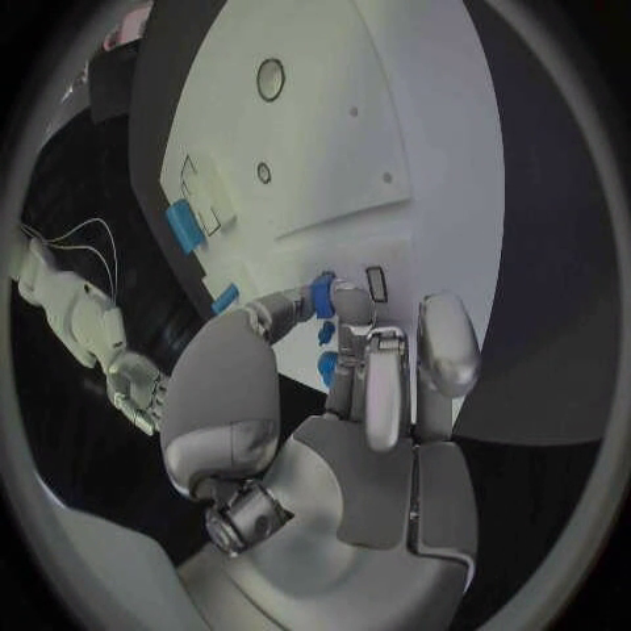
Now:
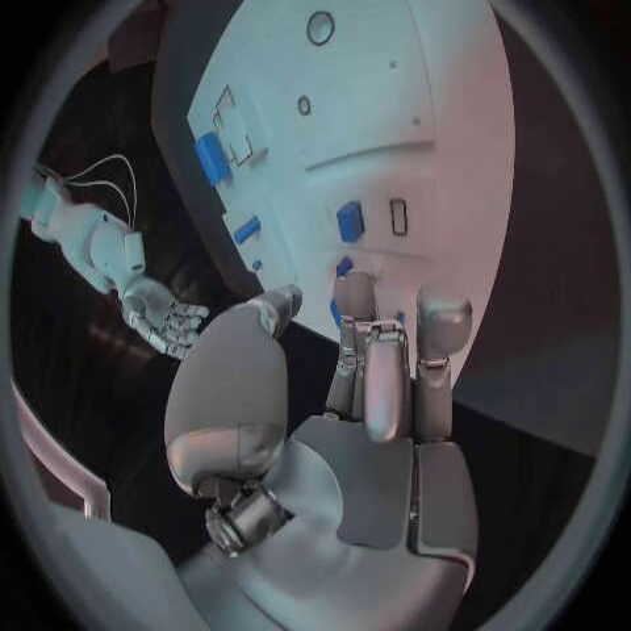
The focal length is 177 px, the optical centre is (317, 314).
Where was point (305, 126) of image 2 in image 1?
[268, 194]
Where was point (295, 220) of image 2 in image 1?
[271, 288]
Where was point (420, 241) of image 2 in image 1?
[402, 305]
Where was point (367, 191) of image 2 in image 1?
[341, 259]
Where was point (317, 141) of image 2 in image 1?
[283, 210]
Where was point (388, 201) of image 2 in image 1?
[364, 269]
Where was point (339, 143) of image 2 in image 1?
[306, 212]
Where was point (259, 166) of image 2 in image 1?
[231, 234]
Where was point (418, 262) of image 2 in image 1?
[402, 322]
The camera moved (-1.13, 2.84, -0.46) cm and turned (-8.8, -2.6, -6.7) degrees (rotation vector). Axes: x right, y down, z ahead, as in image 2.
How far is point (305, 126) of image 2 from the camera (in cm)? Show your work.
Match in image 1: (268, 194)
Lens distortion: too large to triangulate
Depth by eye ~ 11.0 cm
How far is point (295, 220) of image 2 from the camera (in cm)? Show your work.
Match in image 1: (271, 288)
Lens distortion: too large to triangulate
Depth by eye ~ 18.7 cm
